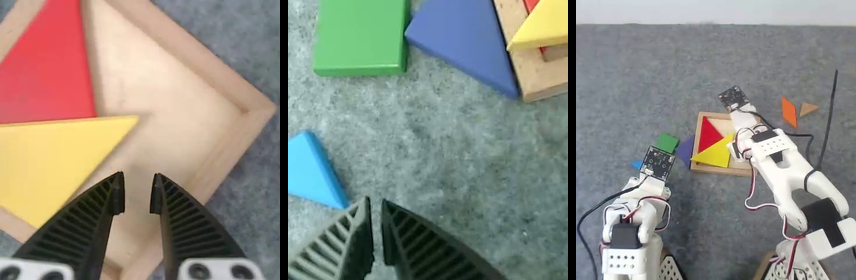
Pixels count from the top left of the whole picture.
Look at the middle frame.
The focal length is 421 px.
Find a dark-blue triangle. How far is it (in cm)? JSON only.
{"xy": [465, 22], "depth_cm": 16.4}
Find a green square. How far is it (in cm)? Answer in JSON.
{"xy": [360, 29], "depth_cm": 17.5}
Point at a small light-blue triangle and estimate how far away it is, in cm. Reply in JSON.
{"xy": [298, 170], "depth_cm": 17.2}
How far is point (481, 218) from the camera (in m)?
0.159
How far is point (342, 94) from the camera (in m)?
0.179
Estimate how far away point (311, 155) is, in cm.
17.2
